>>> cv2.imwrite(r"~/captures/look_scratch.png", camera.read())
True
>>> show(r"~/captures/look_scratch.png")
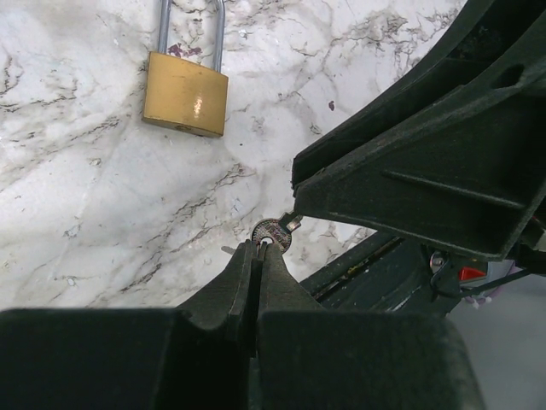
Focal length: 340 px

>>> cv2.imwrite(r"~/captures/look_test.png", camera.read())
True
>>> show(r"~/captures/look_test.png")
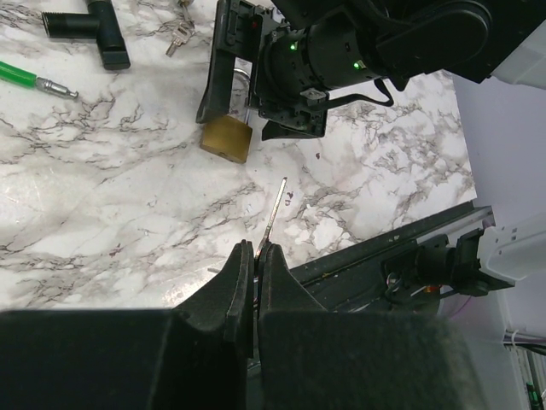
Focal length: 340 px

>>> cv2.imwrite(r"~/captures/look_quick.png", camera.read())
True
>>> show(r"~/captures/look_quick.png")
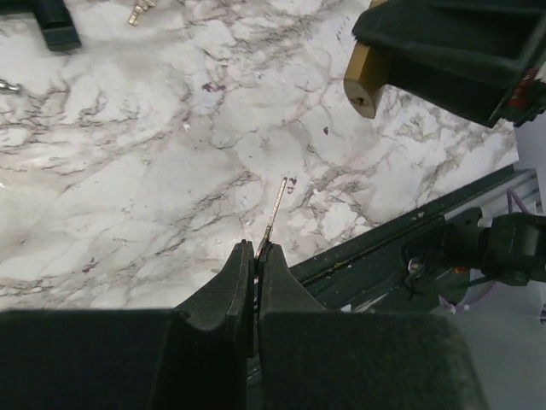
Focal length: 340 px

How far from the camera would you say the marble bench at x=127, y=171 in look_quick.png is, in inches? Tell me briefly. 11.7 inches from the camera.
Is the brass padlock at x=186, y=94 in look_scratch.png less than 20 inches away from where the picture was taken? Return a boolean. true
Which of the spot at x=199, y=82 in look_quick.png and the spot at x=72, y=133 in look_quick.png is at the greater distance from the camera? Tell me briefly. Looks like the spot at x=199, y=82 in look_quick.png.
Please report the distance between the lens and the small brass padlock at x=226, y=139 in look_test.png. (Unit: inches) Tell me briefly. Around 14.9 inches.
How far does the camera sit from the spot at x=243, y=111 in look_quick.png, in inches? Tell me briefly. Around 14.0 inches.
